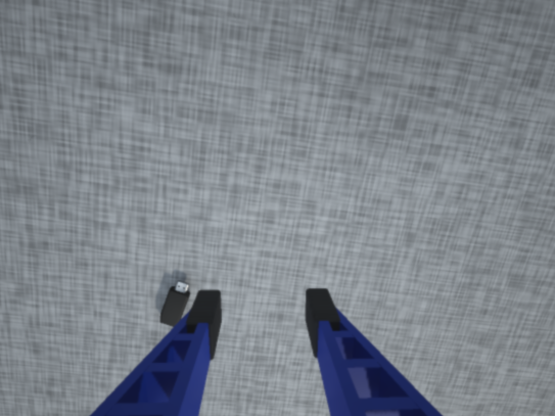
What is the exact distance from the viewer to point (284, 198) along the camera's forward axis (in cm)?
19.9

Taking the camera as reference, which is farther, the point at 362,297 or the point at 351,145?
the point at 362,297

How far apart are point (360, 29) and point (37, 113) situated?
192 millimetres

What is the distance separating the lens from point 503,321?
0.229 meters

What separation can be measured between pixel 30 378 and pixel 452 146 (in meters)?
0.334

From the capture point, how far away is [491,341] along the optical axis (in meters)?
0.233

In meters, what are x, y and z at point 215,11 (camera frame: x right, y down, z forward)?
(-0.034, -0.107, 0.173)

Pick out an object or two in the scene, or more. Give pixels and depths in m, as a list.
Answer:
- plug [175, 304]: 0.204 m

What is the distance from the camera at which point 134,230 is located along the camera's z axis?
199 mm

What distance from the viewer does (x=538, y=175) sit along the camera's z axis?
20.5 centimetres

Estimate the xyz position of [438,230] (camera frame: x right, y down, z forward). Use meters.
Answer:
(0.108, 0.015, 0.210)

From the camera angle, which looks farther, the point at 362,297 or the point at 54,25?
the point at 362,297

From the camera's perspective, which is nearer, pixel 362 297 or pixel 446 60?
pixel 446 60

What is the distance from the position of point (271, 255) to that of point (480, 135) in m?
0.151

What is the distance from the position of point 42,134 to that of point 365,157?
19.5cm

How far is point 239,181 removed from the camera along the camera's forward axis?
7.69 inches

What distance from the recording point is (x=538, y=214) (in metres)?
0.211

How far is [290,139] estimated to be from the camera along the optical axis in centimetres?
19.1
